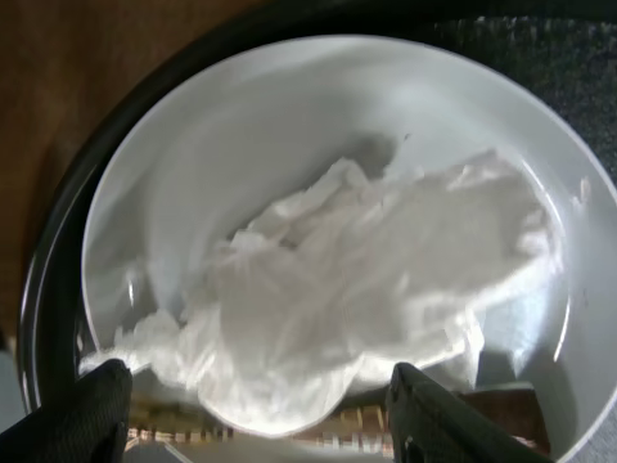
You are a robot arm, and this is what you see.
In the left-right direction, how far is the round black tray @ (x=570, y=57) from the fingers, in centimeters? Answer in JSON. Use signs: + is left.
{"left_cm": -9.4}
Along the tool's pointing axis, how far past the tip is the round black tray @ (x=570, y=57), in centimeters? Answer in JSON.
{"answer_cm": 6.3}
